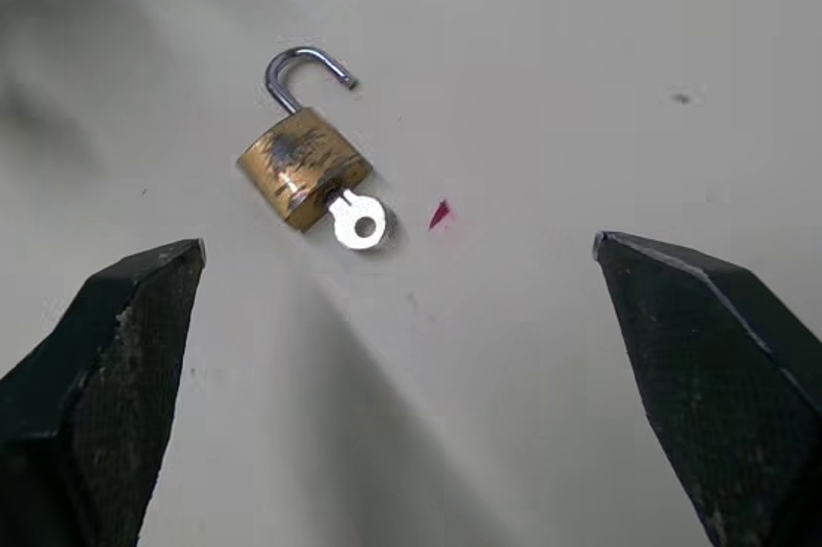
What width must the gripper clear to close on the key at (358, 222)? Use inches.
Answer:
0.6 in
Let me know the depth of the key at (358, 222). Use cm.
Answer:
14.0 cm
